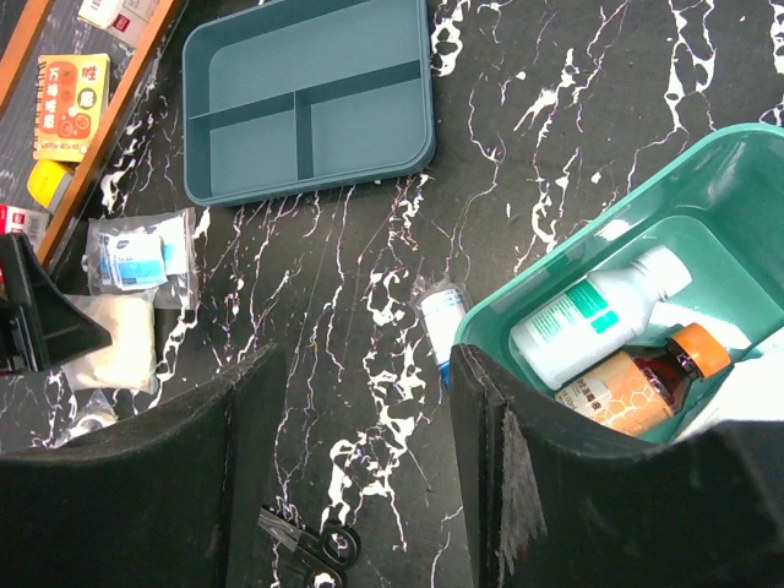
Query: If objects are stored in an array ordered by image column, with index 0 at the left, which gets index 0: the white bottle at (x=583, y=325) or the orange cap at (x=706, y=352)?
Result: the white bottle
Query: Scanned at equal distance, which of the orange cap at (x=706, y=352) or the white bottle at (x=583, y=325) would fill more pixels of a time-of-flight sensor's image?
Result: the white bottle
Query: In a 1x2 grid whose cells are indexed by decreasing x, which cell contains the white bottle at (x=583, y=325), column 1 or column 0?
Result: column 0
